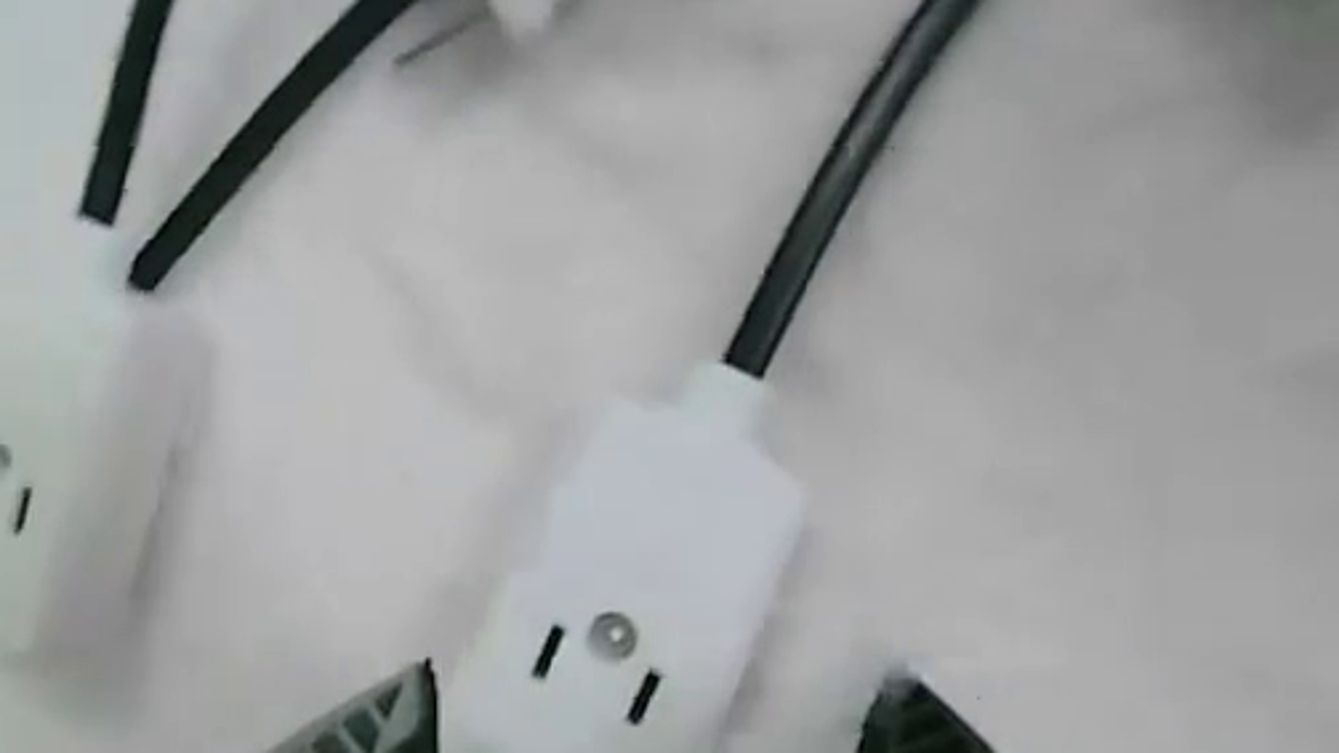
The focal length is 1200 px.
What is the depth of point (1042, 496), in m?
0.130
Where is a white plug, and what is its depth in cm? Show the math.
Location: (589, 698)
Edges: (539, 544), (749, 659)
Apparent span = sqrt((749 - 539)^2 + (659 - 544)^2) = 239 px
Physical span ≈ 2.6 cm
Depth = focal length * physical span / apparent span = 1200 * 2.6 / 239 = 13.1 cm
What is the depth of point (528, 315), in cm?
14.7
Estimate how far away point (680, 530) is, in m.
0.130
